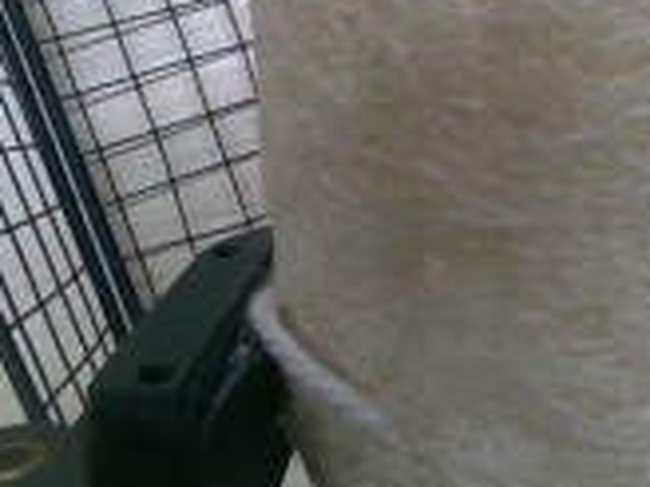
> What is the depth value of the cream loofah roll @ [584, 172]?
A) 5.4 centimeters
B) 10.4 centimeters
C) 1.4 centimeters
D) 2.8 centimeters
A
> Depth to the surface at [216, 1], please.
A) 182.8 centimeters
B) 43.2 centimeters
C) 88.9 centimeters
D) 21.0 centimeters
D
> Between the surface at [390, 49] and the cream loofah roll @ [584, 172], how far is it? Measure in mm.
15 millimeters.
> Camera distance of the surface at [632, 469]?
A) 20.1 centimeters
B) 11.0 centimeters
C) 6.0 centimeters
C
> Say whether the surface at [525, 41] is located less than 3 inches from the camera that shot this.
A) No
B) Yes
B
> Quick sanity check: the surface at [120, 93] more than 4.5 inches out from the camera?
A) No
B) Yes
B
